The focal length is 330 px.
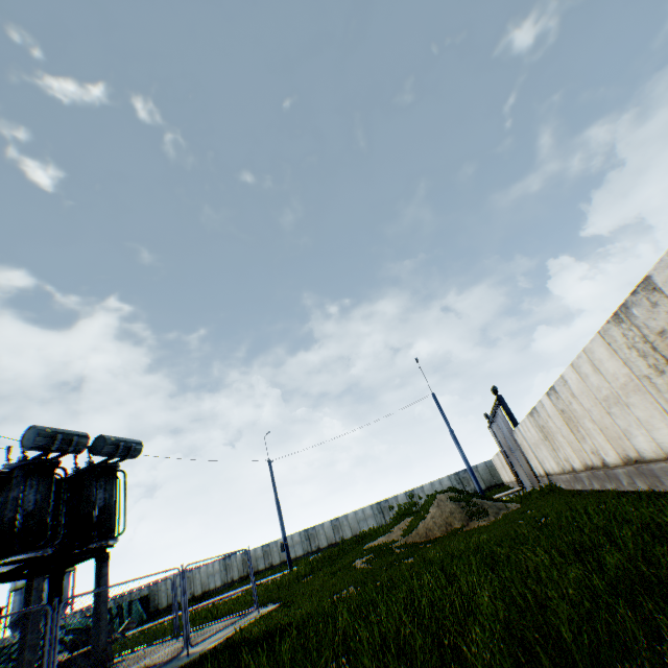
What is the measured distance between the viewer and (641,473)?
8.84m

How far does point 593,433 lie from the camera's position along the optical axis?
10633 millimetres

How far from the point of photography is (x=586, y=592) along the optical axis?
11.9 feet

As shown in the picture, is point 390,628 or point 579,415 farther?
point 579,415

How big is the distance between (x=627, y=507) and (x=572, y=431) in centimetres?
581

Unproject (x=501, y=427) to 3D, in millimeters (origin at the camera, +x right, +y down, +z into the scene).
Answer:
(13190, 7355, 26297)

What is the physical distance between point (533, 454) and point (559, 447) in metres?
5.85

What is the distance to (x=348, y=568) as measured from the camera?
13.4 m

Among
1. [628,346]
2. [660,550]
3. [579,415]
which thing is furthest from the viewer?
[579,415]

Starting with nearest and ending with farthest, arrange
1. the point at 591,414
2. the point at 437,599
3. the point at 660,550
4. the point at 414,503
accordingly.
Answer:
the point at 660,550, the point at 437,599, the point at 591,414, the point at 414,503

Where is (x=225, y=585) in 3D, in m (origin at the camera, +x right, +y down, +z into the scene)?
(-13.58, 31.57, 42.00)

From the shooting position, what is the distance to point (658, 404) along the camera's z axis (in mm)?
7023

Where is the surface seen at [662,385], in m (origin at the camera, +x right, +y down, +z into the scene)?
(6.53, 1.03, 6.65)

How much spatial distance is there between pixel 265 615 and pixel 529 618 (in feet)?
34.0

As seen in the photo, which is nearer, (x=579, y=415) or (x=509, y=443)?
(x=579, y=415)

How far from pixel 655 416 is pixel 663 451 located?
40.0 inches

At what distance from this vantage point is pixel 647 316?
6199 millimetres

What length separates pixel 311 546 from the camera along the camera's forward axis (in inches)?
1784

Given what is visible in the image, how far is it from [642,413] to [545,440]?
945 centimetres

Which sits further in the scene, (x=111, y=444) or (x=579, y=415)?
(x=111, y=444)

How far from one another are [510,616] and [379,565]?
9.70 meters

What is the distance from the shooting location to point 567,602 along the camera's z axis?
374 centimetres

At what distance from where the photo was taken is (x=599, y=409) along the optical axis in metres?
9.53
